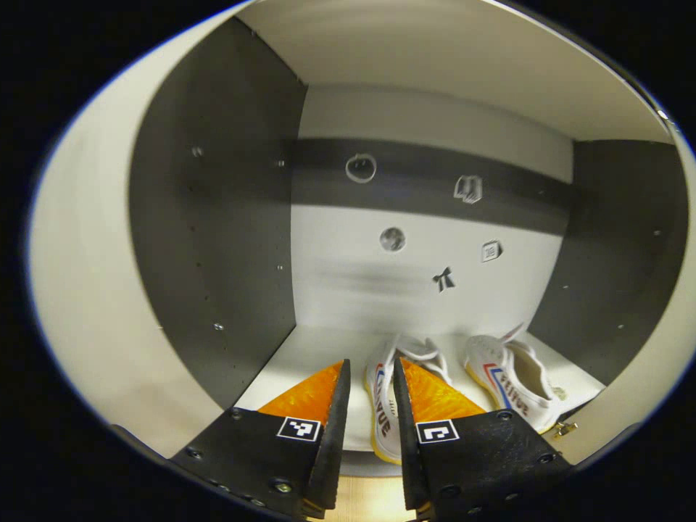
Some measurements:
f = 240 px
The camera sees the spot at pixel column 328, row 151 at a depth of 31 cm.
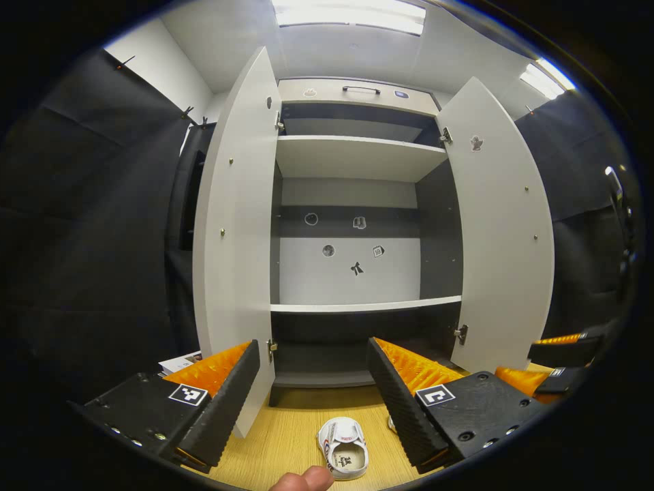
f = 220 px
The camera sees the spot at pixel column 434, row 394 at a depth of 7 cm.
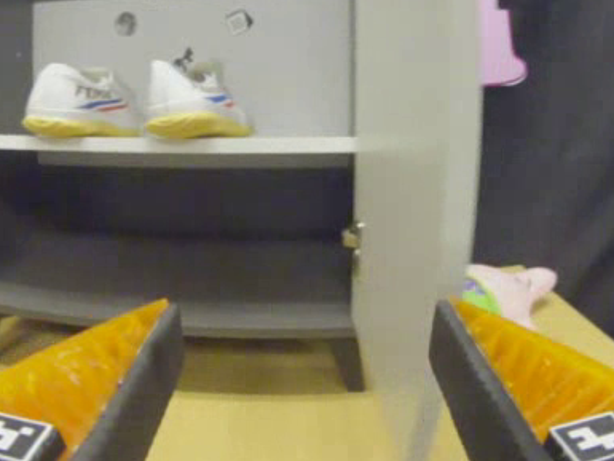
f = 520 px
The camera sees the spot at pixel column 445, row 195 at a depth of 22 cm.
